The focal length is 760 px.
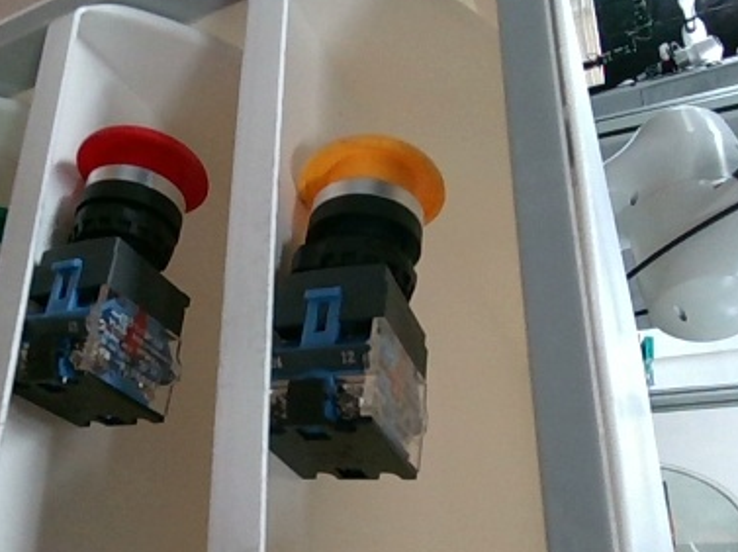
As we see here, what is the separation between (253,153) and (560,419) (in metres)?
0.093

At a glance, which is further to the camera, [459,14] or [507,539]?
[459,14]

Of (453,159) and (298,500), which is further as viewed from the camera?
(453,159)

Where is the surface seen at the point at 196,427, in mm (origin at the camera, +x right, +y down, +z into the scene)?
(-45, 40, 192)

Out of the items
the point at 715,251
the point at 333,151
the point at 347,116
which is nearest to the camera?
the point at 333,151

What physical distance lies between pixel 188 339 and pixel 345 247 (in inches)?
2.33

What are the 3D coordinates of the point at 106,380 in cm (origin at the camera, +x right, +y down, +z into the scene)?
(-6.2, 2.5, 17.2)

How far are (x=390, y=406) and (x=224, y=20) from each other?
0.138 m

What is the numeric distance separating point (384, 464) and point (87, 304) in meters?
0.084

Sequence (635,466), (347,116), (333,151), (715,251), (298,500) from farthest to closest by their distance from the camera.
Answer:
(715,251) > (347,116) > (333,151) > (298,500) > (635,466)

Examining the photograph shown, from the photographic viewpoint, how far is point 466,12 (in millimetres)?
210

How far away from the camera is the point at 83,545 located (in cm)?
18.0

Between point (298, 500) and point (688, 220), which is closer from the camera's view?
point (298, 500)

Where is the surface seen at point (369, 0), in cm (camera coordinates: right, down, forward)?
(-0.1, -7.3, 21.1)

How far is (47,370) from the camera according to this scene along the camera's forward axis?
0.562 ft

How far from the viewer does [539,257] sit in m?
0.136

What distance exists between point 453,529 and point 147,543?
0.076 metres

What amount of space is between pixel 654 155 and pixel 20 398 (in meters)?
0.691

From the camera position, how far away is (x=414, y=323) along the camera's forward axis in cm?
17.0

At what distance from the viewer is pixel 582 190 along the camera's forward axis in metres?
0.140

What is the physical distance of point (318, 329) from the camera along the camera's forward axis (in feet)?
0.522

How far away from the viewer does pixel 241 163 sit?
17.6 cm

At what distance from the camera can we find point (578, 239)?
0.135m
